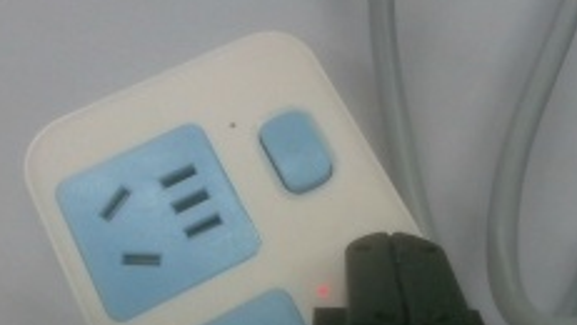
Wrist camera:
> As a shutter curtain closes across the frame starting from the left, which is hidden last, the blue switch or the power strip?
The blue switch
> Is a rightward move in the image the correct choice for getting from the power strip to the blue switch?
Yes
